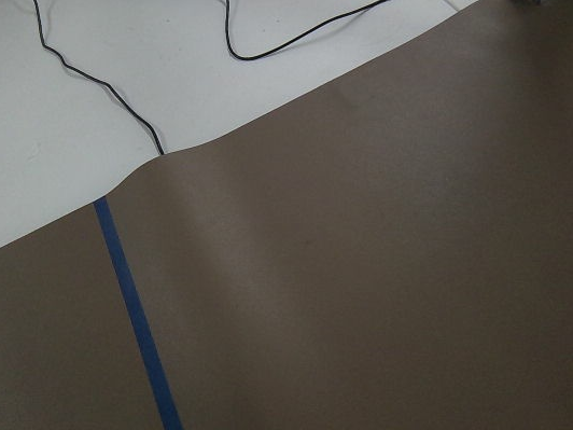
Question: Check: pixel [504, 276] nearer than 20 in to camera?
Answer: Yes.

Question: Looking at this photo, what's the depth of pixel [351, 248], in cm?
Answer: About 32.0 cm.

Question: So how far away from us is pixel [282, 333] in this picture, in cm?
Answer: About 30.1 cm.

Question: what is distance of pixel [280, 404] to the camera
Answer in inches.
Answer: About 11.1 in.

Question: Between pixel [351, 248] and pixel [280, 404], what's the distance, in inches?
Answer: About 4.1 in.

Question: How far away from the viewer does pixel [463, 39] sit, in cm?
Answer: About 38.9 cm.

